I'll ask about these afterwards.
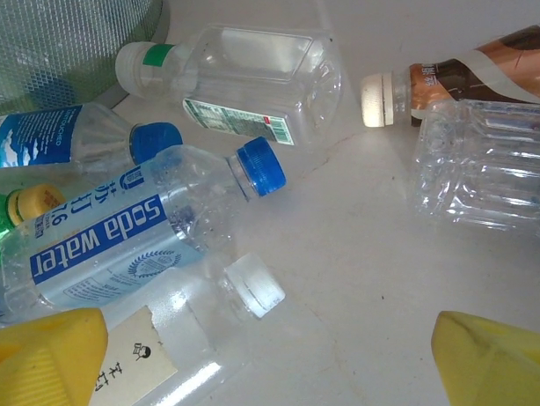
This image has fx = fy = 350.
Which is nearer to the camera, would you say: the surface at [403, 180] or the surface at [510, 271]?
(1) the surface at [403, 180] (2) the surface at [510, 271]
2
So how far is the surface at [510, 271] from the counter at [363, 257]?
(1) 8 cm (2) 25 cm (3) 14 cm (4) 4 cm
1
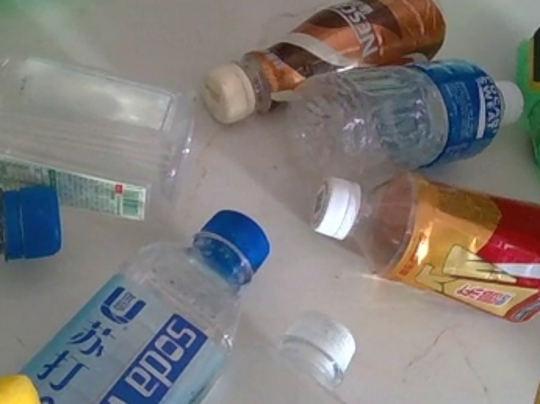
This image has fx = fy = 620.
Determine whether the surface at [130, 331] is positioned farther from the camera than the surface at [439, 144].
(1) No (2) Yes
1
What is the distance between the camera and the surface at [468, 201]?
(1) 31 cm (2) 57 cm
1
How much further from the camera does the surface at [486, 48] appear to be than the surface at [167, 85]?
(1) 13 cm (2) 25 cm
1
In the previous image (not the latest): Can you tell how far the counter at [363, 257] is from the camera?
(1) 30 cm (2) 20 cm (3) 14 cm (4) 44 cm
2
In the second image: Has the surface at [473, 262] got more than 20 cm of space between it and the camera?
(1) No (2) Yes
2
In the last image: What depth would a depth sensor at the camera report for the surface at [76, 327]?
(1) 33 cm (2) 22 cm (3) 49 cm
2
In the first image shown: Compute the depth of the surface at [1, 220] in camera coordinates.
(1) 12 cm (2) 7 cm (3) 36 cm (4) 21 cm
4
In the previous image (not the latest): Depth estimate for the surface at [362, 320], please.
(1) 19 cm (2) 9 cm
1
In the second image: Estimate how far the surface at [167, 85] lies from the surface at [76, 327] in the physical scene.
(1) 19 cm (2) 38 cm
1
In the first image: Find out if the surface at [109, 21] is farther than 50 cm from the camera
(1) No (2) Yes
1
